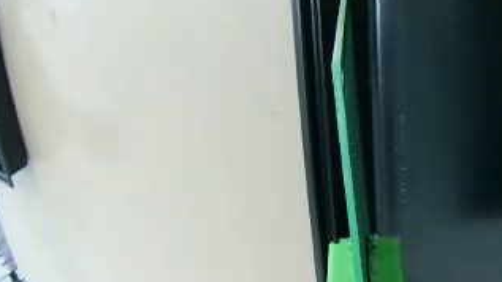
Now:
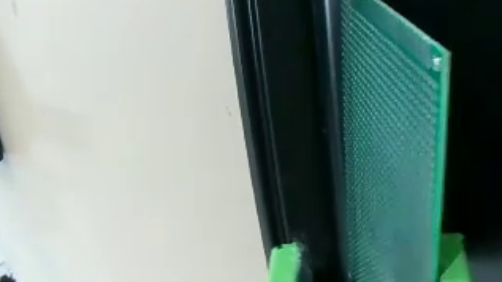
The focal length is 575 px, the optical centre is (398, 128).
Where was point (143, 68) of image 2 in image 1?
[188, 76]
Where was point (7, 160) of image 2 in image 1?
[31, 167]
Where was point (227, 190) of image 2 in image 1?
[267, 191]
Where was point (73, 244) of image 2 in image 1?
[98, 249]
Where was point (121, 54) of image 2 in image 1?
[166, 63]
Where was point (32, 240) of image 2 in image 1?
[53, 246]
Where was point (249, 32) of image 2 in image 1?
[310, 40]
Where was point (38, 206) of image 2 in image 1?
[63, 212]
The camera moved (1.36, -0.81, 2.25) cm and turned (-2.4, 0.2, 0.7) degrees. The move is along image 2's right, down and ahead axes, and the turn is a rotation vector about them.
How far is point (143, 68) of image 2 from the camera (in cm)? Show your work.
In image 1: (188, 76)
Lens distortion: too large to triangulate
Depth ~ 25.7 cm
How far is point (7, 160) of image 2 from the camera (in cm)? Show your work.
In image 1: (31, 167)
Lens distortion: too large to triangulate
Depth ~ 45.9 cm
